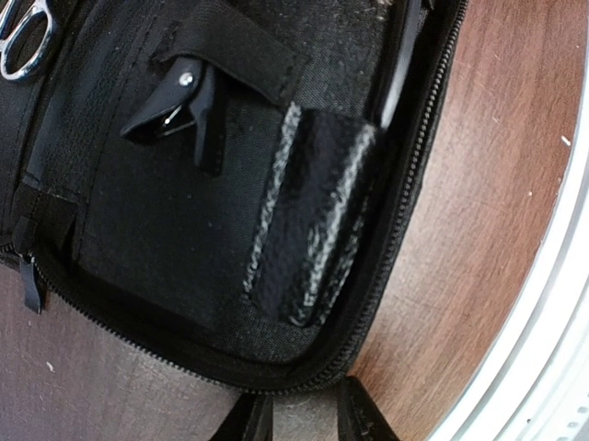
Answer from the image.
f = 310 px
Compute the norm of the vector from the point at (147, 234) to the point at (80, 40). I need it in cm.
7.3 cm
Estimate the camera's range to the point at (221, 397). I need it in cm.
9.5 cm
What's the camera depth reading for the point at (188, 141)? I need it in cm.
7.8 cm
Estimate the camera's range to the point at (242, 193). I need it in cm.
8.1 cm
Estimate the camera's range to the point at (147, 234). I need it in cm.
8.3 cm
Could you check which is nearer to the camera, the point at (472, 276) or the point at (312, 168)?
The point at (312, 168)
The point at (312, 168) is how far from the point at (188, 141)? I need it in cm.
3.5 cm
